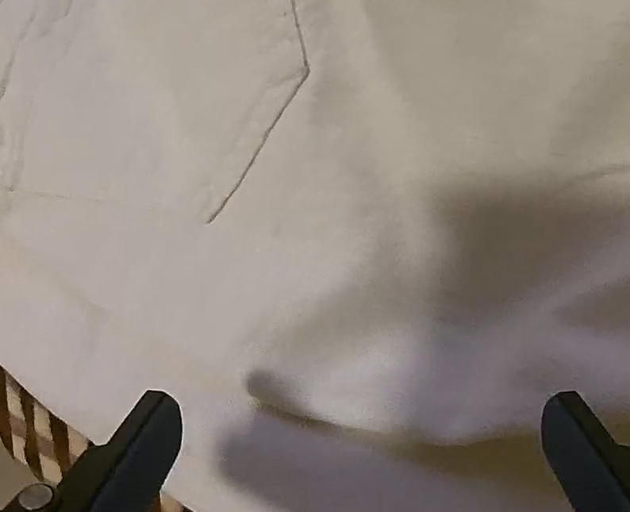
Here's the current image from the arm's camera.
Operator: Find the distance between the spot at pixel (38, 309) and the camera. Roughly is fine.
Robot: From where the picture was taken, the spot at pixel (38, 309) is about 20 centimeters away.
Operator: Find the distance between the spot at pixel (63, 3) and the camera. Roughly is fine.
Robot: From where the picture was taken, the spot at pixel (63, 3) is about 19 centimeters away.
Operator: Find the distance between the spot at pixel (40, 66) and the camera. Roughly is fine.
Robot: From where the picture was taken, the spot at pixel (40, 66) is about 19 centimeters away.
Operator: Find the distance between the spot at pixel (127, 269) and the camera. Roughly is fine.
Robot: From where the picture was taken, the spot at pixel (127, 269) is about 17 centimeters away.
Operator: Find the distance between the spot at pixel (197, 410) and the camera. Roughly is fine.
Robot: From where the picture was taken, the spot at pixel (197, 410) is about 16 centimeters away.
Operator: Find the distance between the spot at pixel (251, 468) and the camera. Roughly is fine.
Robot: From where the picture was taken, the spot at pixel (251, 468) is about 15 centimeters away.
